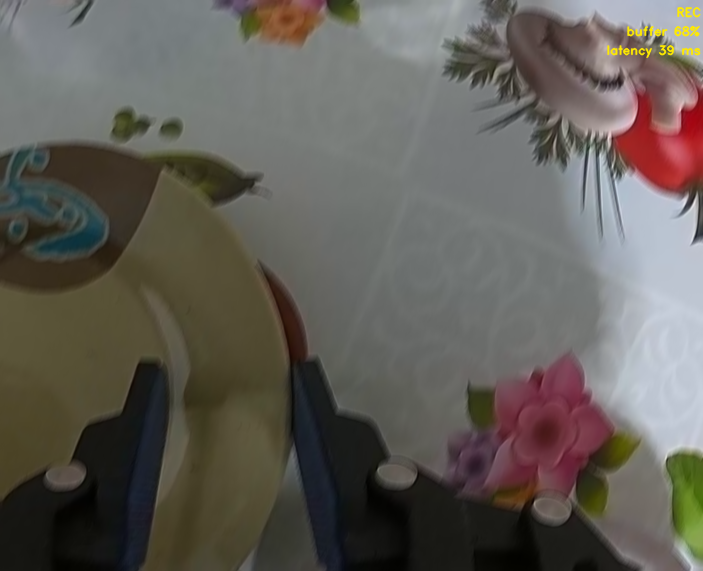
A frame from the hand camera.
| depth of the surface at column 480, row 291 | 0.146 meters |
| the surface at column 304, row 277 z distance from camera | 0.145 meters |
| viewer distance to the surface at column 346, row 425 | 0.099 meters |
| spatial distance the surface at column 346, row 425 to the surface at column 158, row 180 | 0.081 meters |
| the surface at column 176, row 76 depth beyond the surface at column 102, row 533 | 0.095 meters |
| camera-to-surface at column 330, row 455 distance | 0.090 meters |
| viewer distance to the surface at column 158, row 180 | 0.130 meters |
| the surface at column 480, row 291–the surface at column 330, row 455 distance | 0.074 meters |
